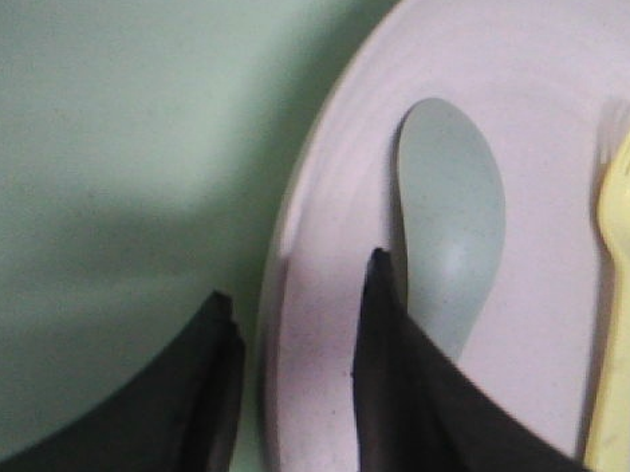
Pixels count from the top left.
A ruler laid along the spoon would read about 6.6 centimeters.
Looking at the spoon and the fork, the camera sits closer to the spoon.
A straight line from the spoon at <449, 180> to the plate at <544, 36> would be 6.9 centimeters long.
